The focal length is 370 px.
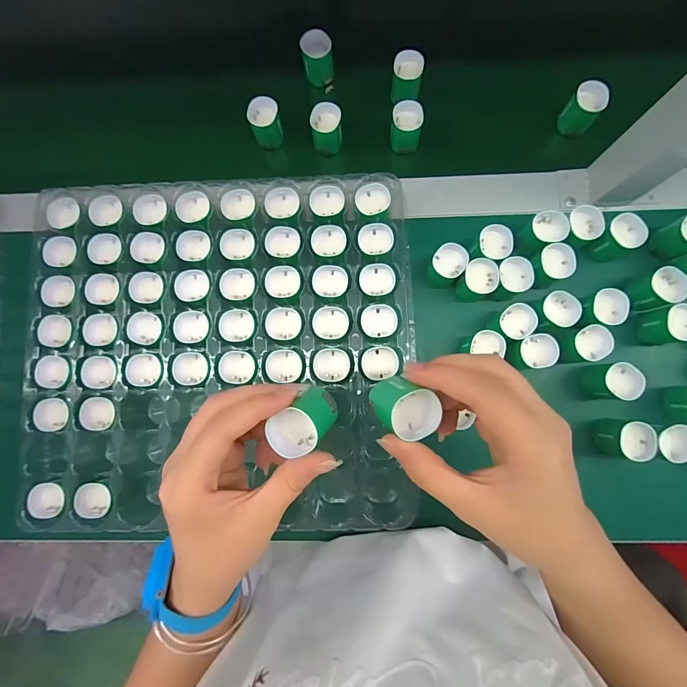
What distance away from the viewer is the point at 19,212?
14.78 inches

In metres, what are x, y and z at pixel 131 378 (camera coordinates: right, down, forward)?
(-0.180, 0.029, 0.311)

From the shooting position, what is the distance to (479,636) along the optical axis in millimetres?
213

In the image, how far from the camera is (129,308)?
12.43 inches

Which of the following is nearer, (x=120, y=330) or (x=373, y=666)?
(x=373, y=666)

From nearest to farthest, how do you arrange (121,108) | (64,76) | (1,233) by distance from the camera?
(1,233)
(64,76)
(121,108)

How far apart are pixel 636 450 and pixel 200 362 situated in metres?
0.37

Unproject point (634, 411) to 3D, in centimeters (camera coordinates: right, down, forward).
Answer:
(25.9, 6.0, 32.8)

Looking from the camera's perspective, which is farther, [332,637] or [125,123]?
[125,123]

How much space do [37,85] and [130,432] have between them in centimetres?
165.2

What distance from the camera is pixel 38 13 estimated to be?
3.737 feet

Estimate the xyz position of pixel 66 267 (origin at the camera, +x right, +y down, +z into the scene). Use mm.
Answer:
(-250, -68, 331)

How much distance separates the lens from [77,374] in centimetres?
31.2

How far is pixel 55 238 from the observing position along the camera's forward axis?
325 mm

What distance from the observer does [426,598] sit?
0.24m

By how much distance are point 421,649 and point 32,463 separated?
1.173 feet

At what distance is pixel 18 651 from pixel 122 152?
1859 mm

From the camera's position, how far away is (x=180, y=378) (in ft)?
1.02

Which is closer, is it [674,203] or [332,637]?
[332,637]

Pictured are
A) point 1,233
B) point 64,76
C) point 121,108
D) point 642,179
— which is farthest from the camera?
point 121,108

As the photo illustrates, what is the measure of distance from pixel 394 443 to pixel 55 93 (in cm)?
184.4

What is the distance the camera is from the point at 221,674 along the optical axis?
219 millimetres
